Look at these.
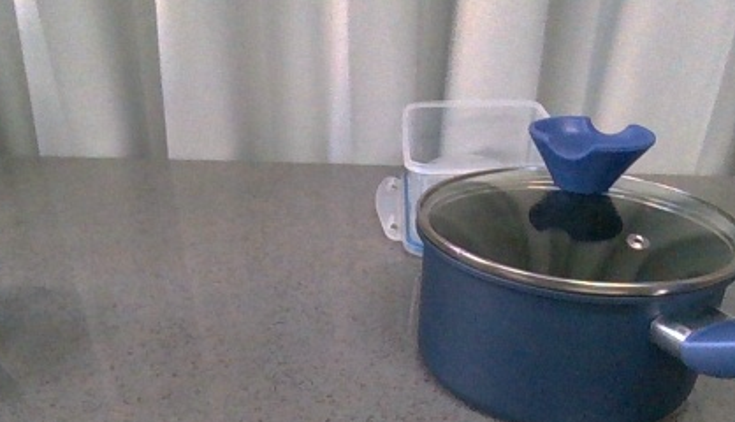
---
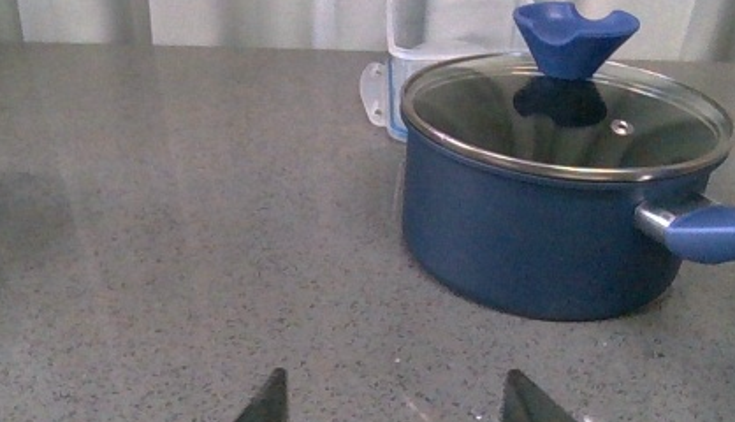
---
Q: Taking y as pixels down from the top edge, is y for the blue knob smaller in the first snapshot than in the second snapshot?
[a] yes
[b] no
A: [b] no
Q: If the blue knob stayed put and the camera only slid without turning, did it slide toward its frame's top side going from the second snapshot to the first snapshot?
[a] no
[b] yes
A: [b] yes
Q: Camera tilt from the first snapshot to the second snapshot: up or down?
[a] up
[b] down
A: [b] down
